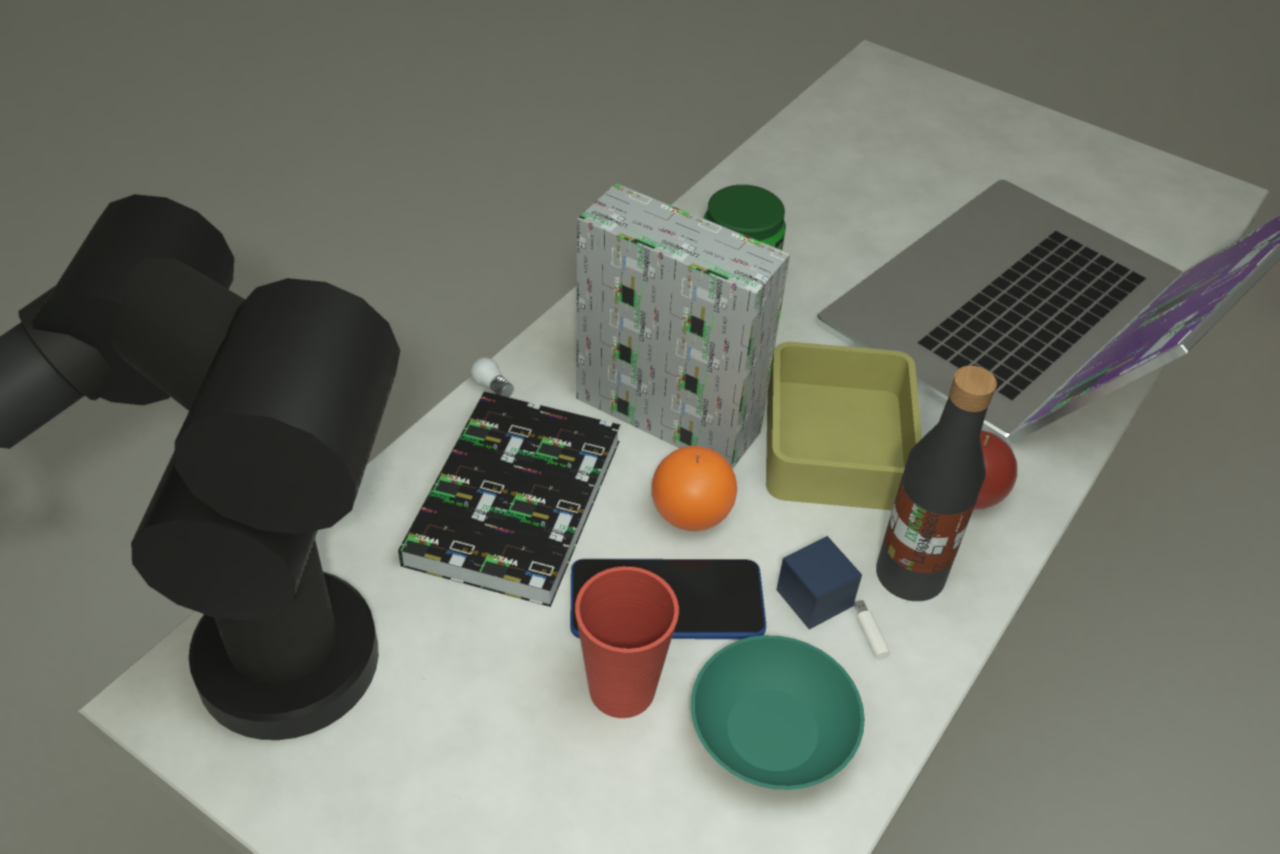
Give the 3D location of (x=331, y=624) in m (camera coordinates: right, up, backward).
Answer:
(-0.232, -0.149, -0.939)

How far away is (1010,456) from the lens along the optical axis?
3.546 feet

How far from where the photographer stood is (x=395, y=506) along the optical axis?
3.575ft

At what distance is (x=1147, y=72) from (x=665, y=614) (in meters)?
2.669

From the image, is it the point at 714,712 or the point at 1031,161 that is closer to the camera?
the point at 714,712

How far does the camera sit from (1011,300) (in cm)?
129.4

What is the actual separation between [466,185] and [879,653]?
1865 millimetres

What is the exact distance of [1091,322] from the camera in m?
1.275

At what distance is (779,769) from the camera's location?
3.047ft

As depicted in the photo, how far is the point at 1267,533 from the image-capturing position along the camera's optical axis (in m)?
2.073

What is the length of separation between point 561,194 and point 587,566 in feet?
5.578

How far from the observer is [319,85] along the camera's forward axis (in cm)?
287.2

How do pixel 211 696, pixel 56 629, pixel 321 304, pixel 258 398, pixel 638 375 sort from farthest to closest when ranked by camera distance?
pixel 56 629 → pixel 638 375 → pixel 211 696 → pixel 321 304 → pixel 258 398

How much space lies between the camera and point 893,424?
117.9 centimetres

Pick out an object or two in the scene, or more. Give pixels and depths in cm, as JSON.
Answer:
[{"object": "block", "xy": [818, 582], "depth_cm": 99.6}, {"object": "bin", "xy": [840, 424], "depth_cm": 117.6}]

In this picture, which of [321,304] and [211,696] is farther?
[211,696]

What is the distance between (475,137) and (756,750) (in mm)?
2071

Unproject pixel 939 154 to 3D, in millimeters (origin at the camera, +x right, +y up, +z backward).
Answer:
(358, 326, -1492)
